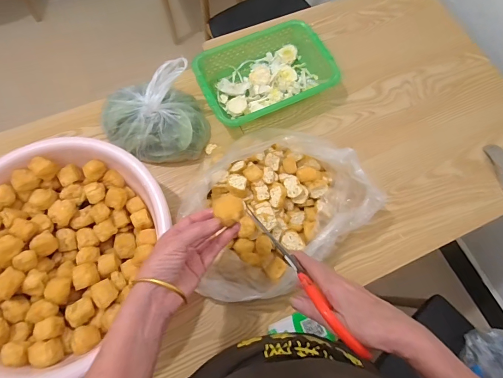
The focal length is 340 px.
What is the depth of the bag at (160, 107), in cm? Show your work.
Edges: (161, 64), (195, 159)
True span ≈ 18.9 cm
Span in the image = √((195 − 161)² + (159 − 64)²) = 101 px
Depth = focal length × true span ÷ span in the image = 340 × 18.9 ÷ 101 = 63.6 cm
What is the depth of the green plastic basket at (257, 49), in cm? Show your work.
Edges: (204, 96), (325, 45)
True span ≈ 27.7 cm
Span in the image = √((325 − 204)² + (96 − 45)²) = 131 px
Depth = focal length × true span ÷ span in the image = 340 × 27.7 ÷ 131 = 71.9 cm
